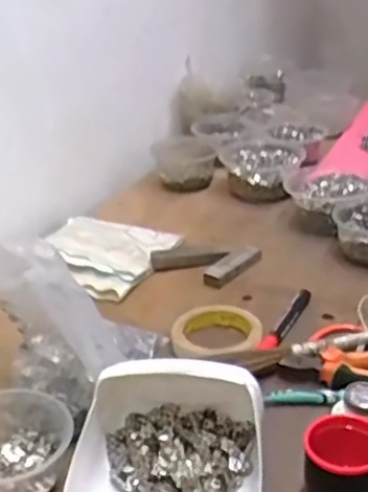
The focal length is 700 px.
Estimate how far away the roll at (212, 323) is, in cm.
77.8
